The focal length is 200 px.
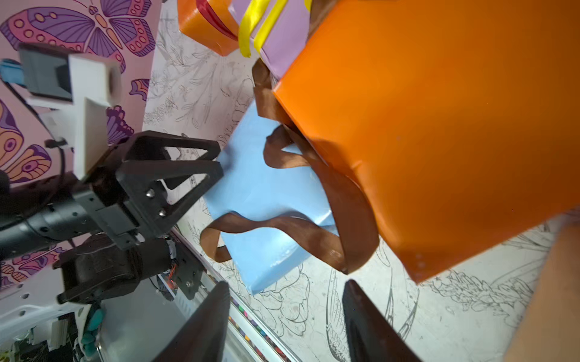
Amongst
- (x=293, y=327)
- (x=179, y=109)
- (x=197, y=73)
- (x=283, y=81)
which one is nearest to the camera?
(x=283, y=81)

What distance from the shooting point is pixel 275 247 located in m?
0.180

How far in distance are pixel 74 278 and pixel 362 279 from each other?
0.383 metres

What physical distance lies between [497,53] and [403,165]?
0.174ft

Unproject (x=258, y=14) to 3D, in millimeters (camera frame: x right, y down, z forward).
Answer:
(-25, -142, 190)

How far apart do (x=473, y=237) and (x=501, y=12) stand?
87mm

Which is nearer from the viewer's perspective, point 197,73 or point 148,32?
point 197,73

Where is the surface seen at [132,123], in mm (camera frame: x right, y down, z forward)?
(-421, -138, 563)

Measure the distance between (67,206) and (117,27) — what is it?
50.6cm

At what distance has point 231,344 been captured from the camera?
32.1 cm

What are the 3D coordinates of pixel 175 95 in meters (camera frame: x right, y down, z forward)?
(-0.224, -0.158, 0.420)

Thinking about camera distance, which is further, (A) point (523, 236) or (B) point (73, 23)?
(B) point (73, 23)

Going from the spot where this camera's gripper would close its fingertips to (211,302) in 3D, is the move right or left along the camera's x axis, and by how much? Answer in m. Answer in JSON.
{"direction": "left", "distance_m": 0.029}

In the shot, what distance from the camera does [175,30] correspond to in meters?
0.420

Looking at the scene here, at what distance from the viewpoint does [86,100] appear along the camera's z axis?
149 mm

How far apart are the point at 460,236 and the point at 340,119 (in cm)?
7.7

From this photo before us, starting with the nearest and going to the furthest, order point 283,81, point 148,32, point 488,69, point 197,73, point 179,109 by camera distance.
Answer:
point 488,69 → point 283,81 → point 197,73 → point 179,109 → point 148,32

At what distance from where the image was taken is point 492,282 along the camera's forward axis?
0.529 ft

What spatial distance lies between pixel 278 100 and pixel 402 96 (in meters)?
0.077

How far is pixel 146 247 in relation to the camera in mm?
368

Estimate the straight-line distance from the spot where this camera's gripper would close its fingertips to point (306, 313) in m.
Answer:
0.194

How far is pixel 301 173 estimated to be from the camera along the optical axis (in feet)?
0.554

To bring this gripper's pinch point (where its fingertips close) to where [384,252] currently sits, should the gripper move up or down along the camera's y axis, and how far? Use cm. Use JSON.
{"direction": "down", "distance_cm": 2.0}

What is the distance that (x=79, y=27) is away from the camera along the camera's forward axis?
42.7 cm

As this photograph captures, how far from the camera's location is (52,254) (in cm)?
52.3

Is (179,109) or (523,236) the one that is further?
(179,109)

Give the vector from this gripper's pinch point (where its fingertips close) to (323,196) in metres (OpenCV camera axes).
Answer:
(0.029, -0.037, 0.061)
